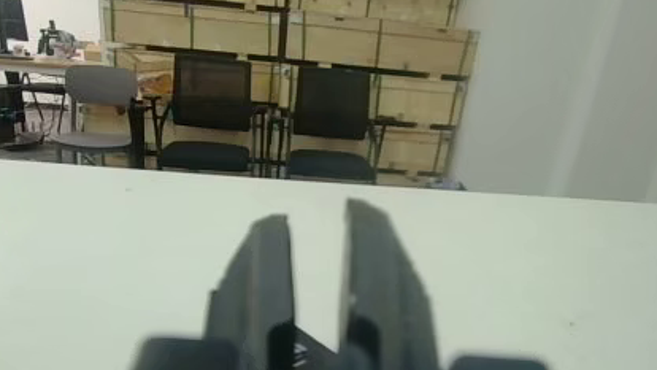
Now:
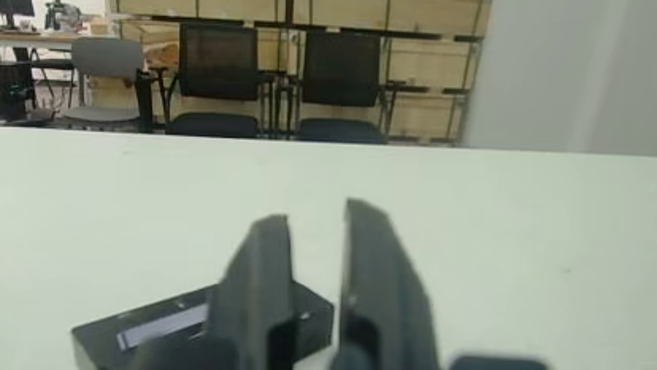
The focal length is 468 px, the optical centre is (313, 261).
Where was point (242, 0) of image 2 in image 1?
[236, 34]
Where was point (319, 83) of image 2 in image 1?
[310, 116]
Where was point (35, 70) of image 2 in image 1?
[26, 93]
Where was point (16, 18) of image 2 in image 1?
[10, 42]
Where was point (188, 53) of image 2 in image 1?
[181, 82]
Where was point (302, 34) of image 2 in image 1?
[294, 68]
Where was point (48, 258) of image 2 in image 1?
[49, 301]
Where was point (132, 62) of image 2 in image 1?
[126, 90]
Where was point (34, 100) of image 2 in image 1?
[23, 123]
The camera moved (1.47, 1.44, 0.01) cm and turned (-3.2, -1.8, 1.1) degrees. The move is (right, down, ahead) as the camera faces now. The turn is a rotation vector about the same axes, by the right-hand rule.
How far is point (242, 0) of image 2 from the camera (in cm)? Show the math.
In image 1: (236, 34)
Lens distortion: small
With the camera's turn undone = (236, 34) rotated by (3.2, 1.8, -1.1) degrees = (244, 3)
Shift in y = 3 - 0 = 3 px, too small to triangulate
Estimated depth ≈ 238.5 cm
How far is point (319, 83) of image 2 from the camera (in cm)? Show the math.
In image 1: (310, 116)
Lens distortion: small
With the camera's turn undone = (310, 116) rotated by (3.2, 1.8, -1.1) degrees = (322, 87)
Shift in y = 87 - 83 = 4 px, too small to triangulate
Estimated depth ≈ 234.9 cm
